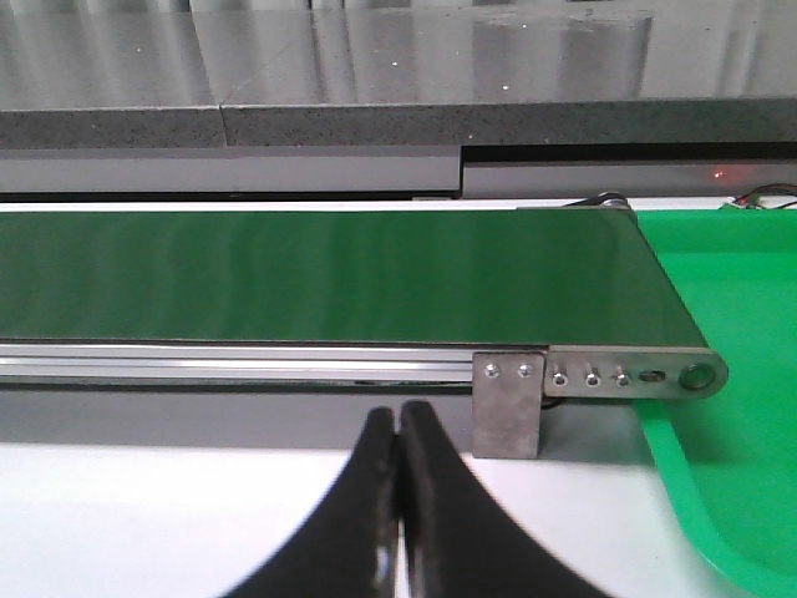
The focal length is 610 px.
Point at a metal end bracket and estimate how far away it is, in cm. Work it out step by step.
Pixel: (511, 401)
Endpoints: (472, 405), (541, 405)
Span in the image = 541 − 472 = 69 px
Real span ≈ 3.3 cm
Distance from the camera = focal length × real span ÷ span in the image = 610 × 3.3 ÷ 69 = 29.2 cm
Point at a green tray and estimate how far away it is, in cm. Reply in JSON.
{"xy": [729, 411], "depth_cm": 34.0}
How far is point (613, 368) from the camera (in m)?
0.284
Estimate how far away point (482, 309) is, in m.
0.315
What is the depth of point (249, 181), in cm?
61.3
